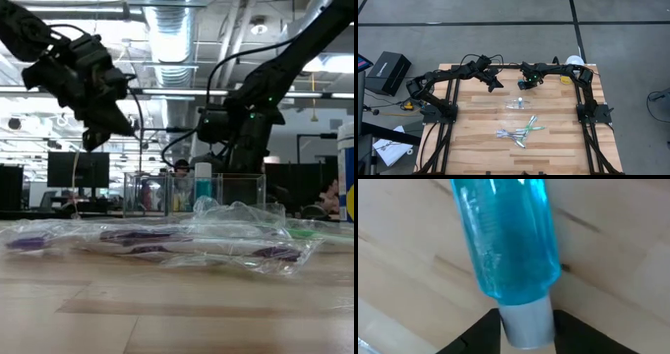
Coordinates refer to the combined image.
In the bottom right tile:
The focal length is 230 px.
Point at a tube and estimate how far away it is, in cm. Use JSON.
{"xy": [502, 225], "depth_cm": 8.4}
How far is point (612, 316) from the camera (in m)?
0.10
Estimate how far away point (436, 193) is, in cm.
11.2
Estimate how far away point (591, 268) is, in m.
0.10
